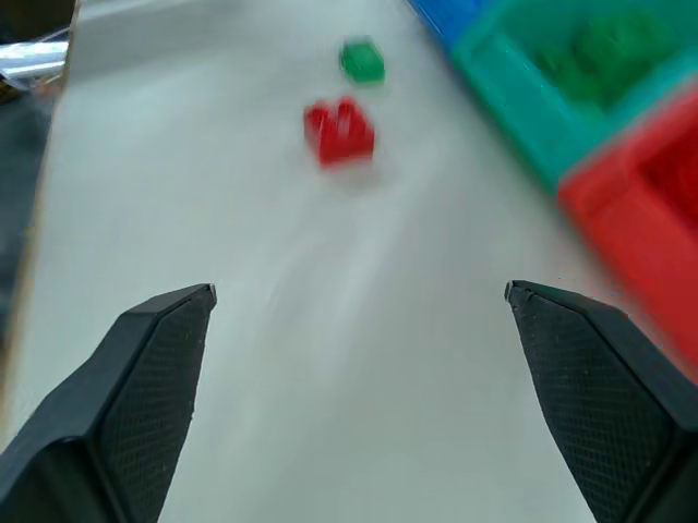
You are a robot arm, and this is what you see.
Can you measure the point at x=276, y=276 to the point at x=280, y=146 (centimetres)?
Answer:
Best guess: 9.5 cm.
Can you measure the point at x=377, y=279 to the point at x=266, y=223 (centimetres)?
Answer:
Best guess: 6.9 cm.
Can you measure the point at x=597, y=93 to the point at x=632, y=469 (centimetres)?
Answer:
Best guess: 25.4 cm.
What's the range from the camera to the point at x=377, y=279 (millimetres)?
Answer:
Somewhere near 211 mm.
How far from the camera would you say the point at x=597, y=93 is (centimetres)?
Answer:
25.2 cm.
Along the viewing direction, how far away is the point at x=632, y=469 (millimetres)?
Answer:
It's 62 mm away.
